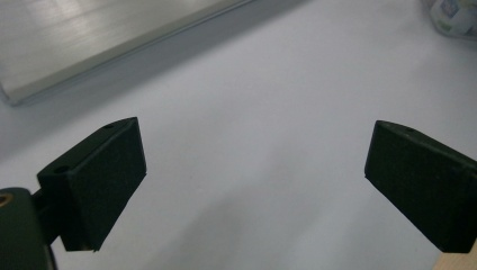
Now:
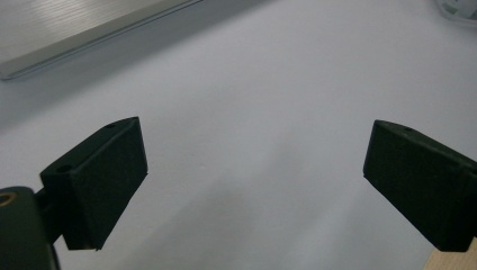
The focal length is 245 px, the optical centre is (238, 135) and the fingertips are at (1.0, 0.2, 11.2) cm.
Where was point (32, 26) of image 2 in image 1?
[40, 54]
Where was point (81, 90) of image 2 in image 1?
[86, 113]
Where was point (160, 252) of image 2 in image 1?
out of view
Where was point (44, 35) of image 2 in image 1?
[51, 62]
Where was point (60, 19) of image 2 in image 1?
[66, 46]
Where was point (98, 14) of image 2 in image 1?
[103, 40]
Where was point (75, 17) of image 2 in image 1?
[81, 44]
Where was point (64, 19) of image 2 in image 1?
[71, 46]
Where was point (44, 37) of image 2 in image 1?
[51, 64]
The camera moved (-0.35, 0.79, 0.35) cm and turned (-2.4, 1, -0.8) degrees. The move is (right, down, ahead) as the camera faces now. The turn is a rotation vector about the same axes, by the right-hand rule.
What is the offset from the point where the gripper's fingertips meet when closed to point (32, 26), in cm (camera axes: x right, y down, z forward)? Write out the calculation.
Same point in image 1: (40, 54)
Lens distortion: small, but there's too little parallax to triangulate reliably
Depth by eye ≈ 19.0 cm
Right of the camera ≈ -16.2 cm
Down from the camera ≈ -8.5 cm
From the fingertips = (right, down, depth) - fingertips = (-16.2, -8.5, 19.0) - (1.0, 0.2, 11.2) = (-17.2, -8.7, 7.8) cm
If I closed now, would that point be between the fingertips? no
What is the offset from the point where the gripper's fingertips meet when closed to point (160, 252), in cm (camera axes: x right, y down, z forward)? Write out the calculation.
Same point in image 1: out of view, so can't triangulate
Depth by eye ≈ 12.4 cm
Right of the camera = (x - centre x) × depth / focal length = (160 - 238) × 12.4 / 245 = -3.9 cm
Down from the camera = (y - centre y) × depth / focal length = (252 - 135) × 12.4 / 245 = 5.9 cm
From the fingertips = (right, down, depth) - fingertips = (-3.9, 5.9, 12.4) - (1.0, 0.2, 11.2) = (-4.9, 5.7, 1.2) cm
If I closed now, would that point be between the fingertips? no
